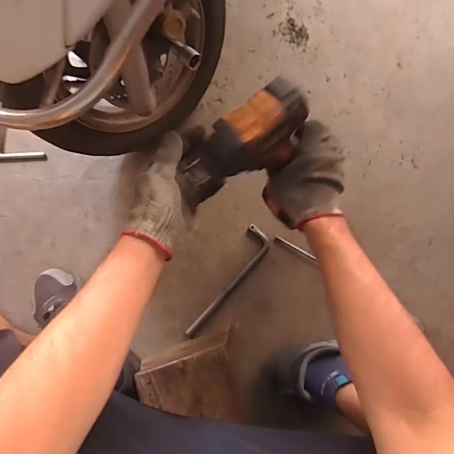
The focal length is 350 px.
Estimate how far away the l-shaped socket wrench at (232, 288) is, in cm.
68.0
